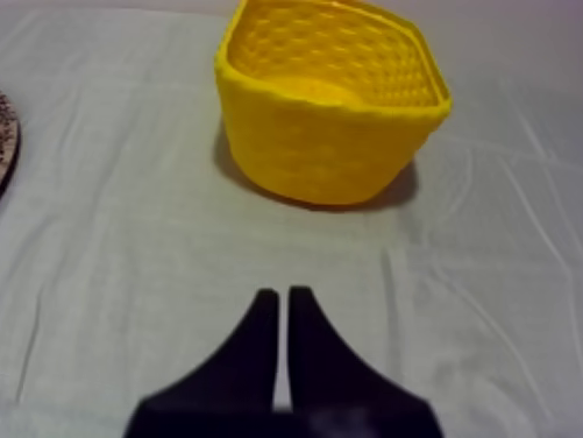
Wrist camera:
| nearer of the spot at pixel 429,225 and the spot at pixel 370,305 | The spot at pixel 370,305 |
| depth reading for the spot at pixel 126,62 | 47.3 cm |
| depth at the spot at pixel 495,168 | 45.5 cm |
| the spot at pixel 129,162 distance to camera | 36.7 cm |
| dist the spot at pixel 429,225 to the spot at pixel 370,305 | 10.6 cm |
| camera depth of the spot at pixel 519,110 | 56.3 cm |
